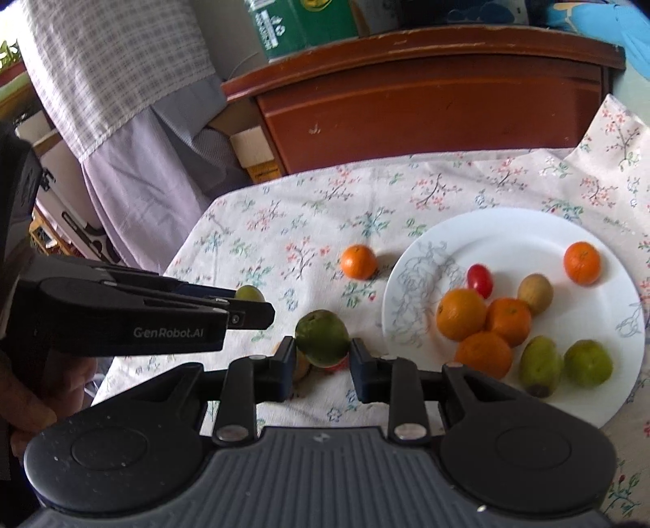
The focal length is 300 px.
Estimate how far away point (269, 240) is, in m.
0.336
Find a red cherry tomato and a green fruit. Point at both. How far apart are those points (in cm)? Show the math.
Red cherry tomato: at (479, 277), depth ≈ 18.9 cm
Green fruit: at (321, 334), depth ≈ 13.9 cm
Offset in the image plane ≈ 11.2 cm
Depth offset = 18.9 - 13.9 = 5.0 cm
Distance = √(offset in the image plane² + depth offset²) = √(11.2² + 5.0²) = 12.3 cm
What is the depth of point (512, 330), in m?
0.150
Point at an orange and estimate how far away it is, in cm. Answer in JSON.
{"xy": [508, 319], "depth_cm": 15.3}
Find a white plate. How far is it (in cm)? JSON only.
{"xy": [518, 243], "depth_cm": 21.5}
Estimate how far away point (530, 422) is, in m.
0.051
